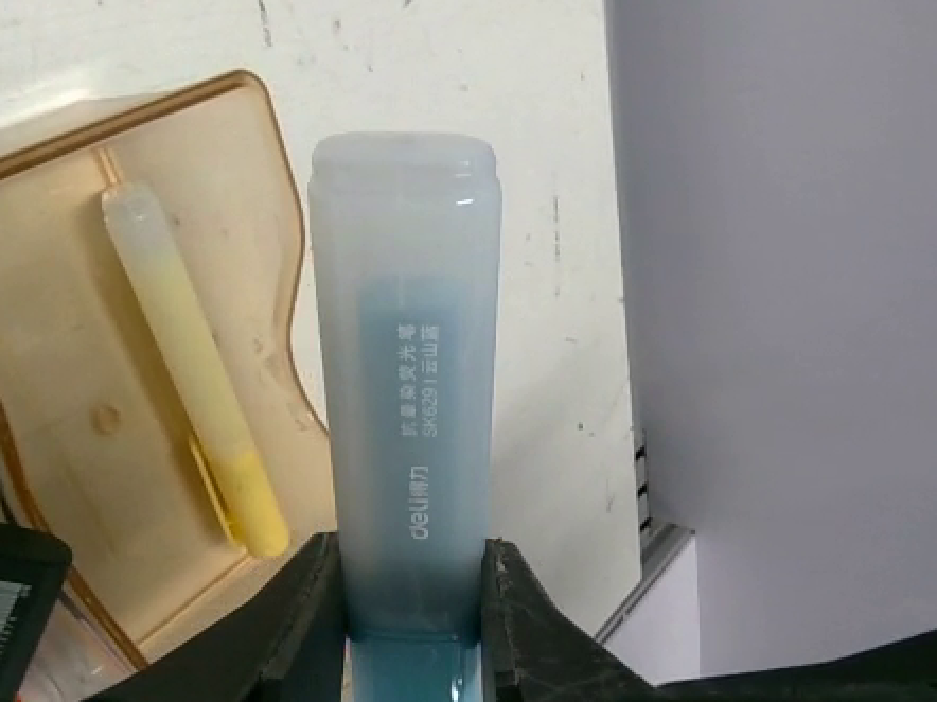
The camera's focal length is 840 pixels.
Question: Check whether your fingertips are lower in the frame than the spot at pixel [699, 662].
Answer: No.

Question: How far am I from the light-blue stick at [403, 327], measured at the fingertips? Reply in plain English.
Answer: The gap is 5.3 centimeters.

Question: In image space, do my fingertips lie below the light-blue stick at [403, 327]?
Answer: Yes.

